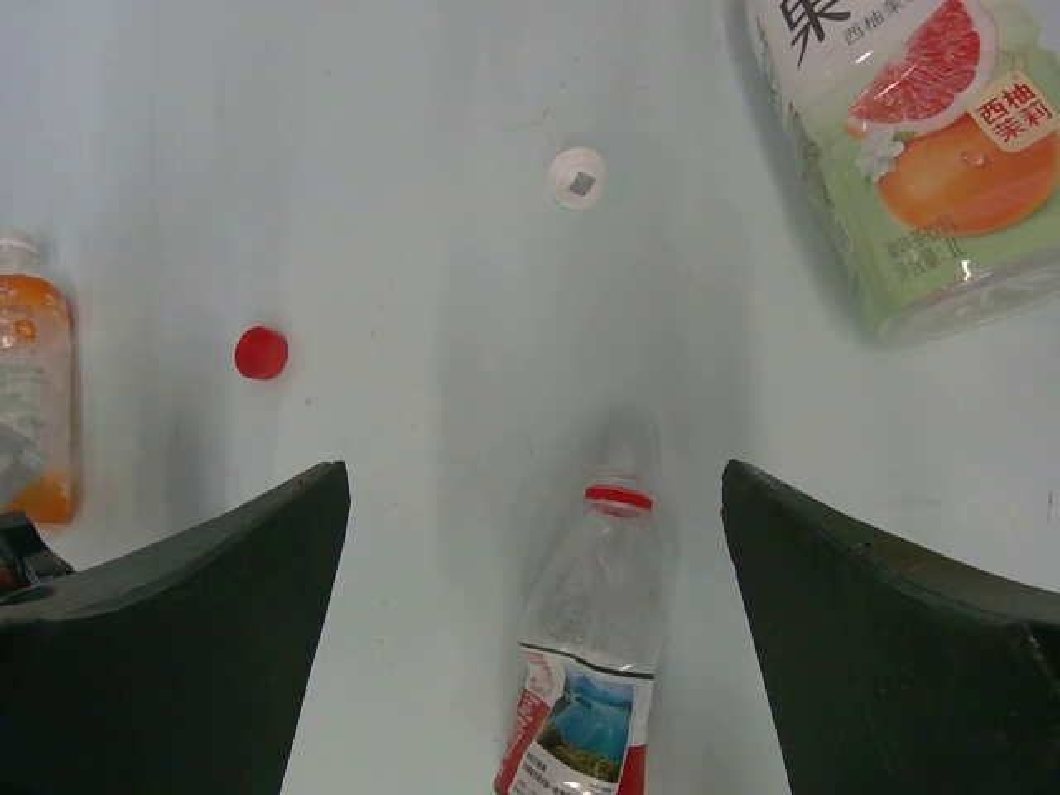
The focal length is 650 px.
In the depth comparison of the label at (580,736) and the small round white plastic cap at (575,173), the closer one is the label.
To fit around the small round white plastic cap at (575,173), the fingers should spread 3.1 centimetres.
